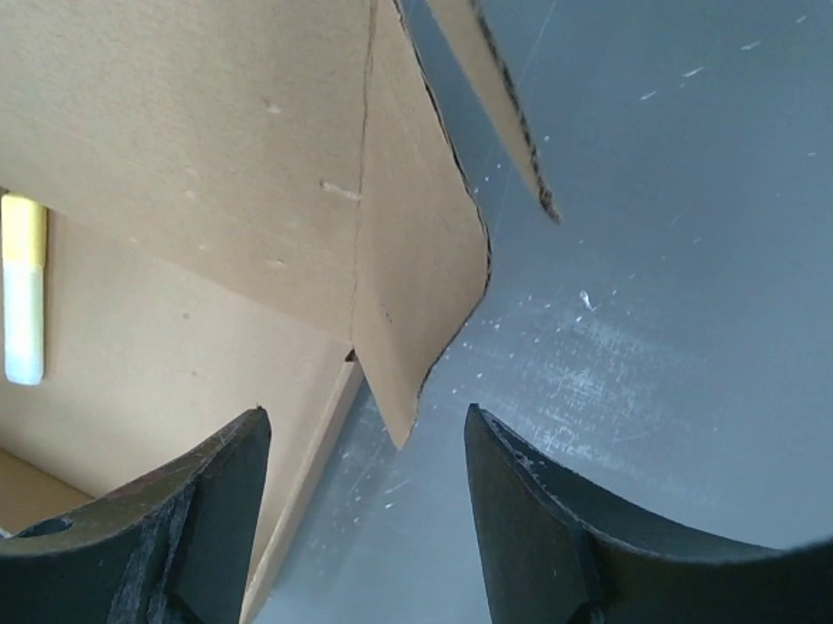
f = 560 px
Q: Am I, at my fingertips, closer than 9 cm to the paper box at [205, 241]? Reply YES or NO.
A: NO
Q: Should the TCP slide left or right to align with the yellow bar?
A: left
